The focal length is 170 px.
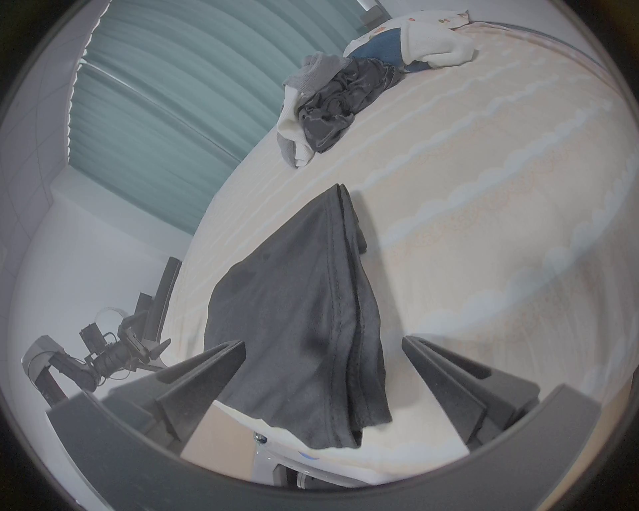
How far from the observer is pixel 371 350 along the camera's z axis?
0.10m

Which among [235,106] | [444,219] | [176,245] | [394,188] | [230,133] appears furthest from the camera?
[176,245]

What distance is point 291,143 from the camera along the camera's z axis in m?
0.30

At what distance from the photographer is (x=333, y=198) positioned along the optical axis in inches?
6.30

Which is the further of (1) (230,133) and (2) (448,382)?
(1) (230,133)

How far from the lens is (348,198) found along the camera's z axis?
158 millimetres

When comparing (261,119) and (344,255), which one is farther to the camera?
(261,119)

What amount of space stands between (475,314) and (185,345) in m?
0.61

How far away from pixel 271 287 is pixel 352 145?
22.8cm

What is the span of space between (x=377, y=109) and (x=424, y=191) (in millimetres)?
226

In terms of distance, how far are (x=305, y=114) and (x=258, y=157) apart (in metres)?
0.58

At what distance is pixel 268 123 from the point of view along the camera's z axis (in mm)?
1249

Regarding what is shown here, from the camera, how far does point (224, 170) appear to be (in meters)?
1.57

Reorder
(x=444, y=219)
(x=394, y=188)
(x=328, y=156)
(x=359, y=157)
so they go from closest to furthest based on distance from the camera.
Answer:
(x=444, y=219) < (x=394, y=188) < (x=359, y=157) < (x=328, y=156)

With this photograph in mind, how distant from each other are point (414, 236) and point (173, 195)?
258.6 centimetres

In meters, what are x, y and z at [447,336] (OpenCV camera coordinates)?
(0.073, 0.046, 0.080)

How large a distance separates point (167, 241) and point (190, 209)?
0.64 metres

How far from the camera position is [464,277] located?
0.09 metres

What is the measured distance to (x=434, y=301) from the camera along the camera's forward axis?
0.09m

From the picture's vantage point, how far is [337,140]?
0.874 feet

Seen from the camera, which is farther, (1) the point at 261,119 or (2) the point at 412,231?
(1) the point at 261,119

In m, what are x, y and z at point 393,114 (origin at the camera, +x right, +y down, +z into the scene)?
(0.108, -0.207, 0.197)

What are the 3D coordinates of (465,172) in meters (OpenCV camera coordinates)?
(0.117, -0.067, 0.105)
